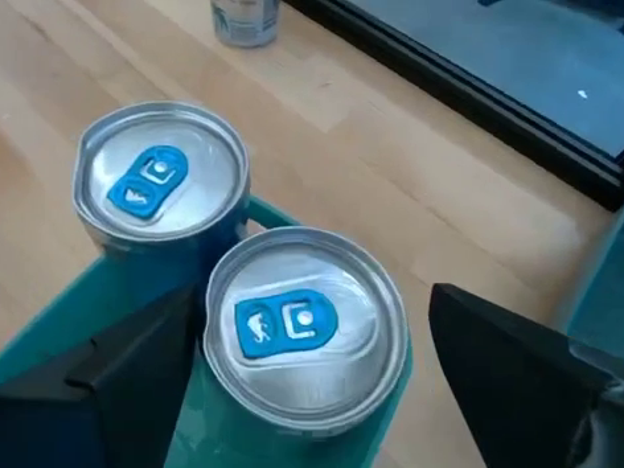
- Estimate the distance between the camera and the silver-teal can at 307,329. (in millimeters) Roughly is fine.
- 106 millimetres.
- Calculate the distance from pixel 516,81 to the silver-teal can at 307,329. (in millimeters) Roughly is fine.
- 1969 millimetres.
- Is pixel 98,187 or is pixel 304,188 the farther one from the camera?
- Pixel 304,188.
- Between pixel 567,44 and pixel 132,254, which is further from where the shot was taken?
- Pixel 567,44.
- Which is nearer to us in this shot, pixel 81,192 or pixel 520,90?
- Pixel 81,192.
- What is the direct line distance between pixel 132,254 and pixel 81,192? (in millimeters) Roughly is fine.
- 23 millimetres.
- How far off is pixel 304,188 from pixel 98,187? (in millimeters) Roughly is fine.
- 189 millimetres.
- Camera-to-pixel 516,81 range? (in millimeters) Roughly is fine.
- 1779 millimetres.
